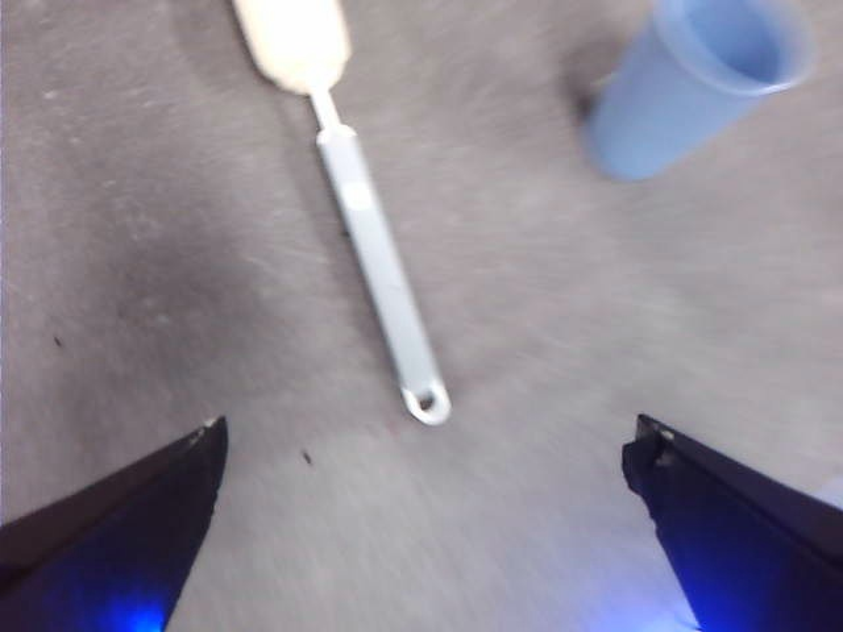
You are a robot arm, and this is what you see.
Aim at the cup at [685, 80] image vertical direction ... up
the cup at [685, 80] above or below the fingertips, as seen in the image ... above
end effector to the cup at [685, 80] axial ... 20.4 cm
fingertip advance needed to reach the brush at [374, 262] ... 18.9 cm
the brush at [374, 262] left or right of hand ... left
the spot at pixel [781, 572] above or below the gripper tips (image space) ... below
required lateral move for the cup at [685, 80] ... right
